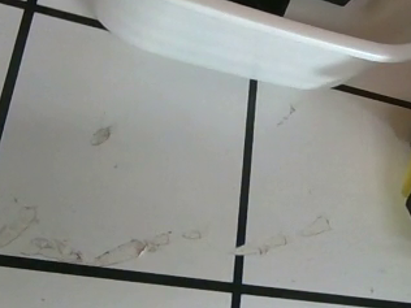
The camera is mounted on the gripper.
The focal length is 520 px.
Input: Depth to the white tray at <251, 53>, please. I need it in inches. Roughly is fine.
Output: roughly 8 in
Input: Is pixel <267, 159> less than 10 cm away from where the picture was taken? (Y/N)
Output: N
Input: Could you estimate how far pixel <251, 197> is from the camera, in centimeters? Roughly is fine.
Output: roughly 22 cm
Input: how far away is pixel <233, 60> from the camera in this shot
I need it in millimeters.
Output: roughly 205 mm
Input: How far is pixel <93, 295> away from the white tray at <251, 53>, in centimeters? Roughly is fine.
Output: roughly 11 cm
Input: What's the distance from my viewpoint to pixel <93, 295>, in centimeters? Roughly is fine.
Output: roughly 19 cm
